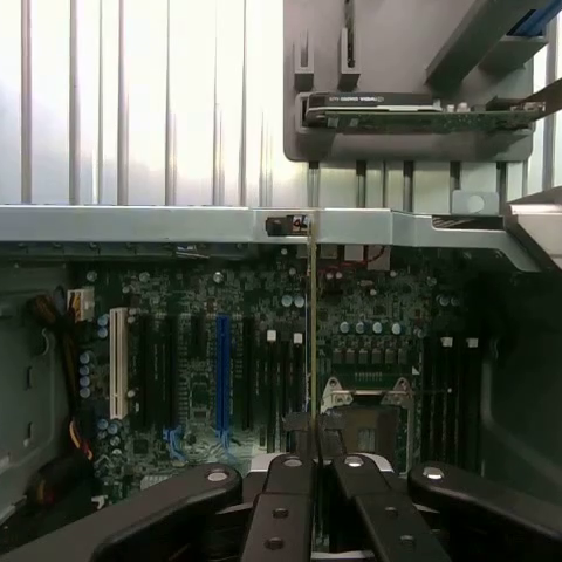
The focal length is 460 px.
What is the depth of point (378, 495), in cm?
9.1
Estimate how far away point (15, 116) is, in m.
0.37
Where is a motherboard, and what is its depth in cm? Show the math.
Position in the image: (194, 354)
Edge pixels: (78, 381), (477, 339)
Apparent size = √((477 - 78)² + (381 - 339)²) = 401 px
Actual size ≈ 31.3 cm
Distance from the camera = focal length × actual size / apparent size = 460 × 31.3 / 401 = 35.9 cm
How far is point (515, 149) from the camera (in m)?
0.38
